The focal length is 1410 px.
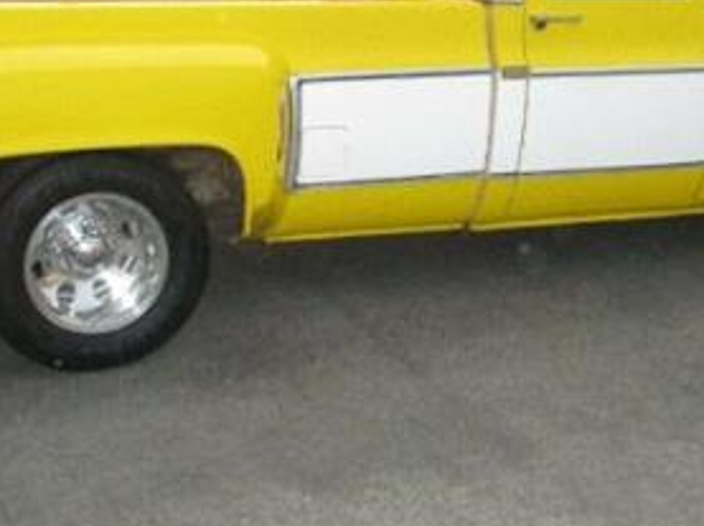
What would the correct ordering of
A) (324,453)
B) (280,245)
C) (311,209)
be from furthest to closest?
(280,245) → (311,209) → (324,453)

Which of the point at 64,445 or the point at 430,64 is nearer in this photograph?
the point at 64,445

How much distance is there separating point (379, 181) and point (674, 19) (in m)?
1.38

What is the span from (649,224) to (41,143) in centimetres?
323

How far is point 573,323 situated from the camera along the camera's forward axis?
5.26m

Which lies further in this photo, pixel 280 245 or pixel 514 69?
pixel 280 245

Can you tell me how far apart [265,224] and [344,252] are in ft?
4.06

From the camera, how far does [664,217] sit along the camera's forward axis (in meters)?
6.24

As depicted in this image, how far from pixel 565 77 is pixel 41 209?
1965 millimetres

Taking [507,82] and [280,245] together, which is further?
[280,245]

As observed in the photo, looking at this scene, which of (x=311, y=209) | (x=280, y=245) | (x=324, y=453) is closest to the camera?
(x=324, y=453)

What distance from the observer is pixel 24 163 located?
4494 millimetres

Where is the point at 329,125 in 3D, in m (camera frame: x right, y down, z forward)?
(-0.08, -0.47, 4.81)

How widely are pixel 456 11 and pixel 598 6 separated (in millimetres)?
614

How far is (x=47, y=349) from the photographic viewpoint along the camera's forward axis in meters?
4.62

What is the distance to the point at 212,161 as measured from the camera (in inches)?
189

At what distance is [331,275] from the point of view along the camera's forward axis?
5.81 metres

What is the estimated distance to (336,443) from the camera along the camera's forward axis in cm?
424

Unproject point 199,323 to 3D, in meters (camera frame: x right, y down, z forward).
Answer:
(-0.56, 0.22, 5.20)

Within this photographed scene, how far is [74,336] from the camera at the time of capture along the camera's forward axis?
4659mm

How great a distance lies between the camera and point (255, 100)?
15.0 ft

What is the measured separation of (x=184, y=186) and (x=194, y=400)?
0.77 meters

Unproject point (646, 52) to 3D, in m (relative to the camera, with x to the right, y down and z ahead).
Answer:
(1.12, -0.80, 5.33)
